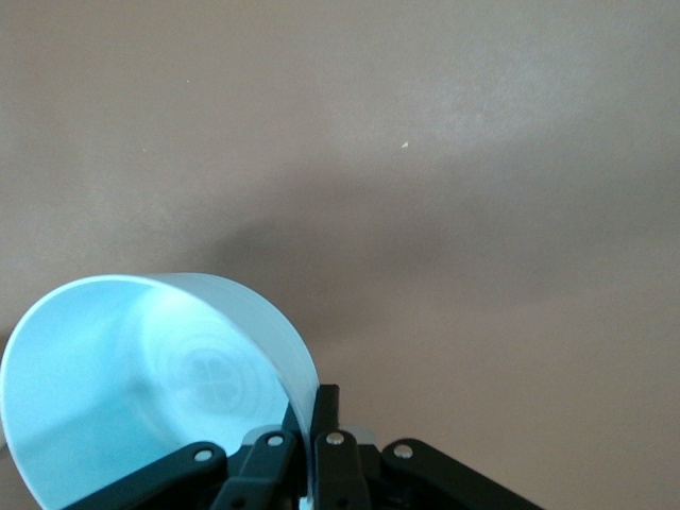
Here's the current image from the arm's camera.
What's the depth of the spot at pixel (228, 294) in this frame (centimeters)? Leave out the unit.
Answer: 13.6
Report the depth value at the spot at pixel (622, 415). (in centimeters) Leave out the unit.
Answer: 33.7
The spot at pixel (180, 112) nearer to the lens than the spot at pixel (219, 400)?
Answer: no
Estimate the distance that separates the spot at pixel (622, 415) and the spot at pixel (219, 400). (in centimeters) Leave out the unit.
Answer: 33.4
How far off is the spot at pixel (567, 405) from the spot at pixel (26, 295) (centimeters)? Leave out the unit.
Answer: 49.8
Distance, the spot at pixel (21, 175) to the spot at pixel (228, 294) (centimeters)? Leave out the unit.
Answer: 33.7
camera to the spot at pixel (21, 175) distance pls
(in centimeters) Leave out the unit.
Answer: 35.5
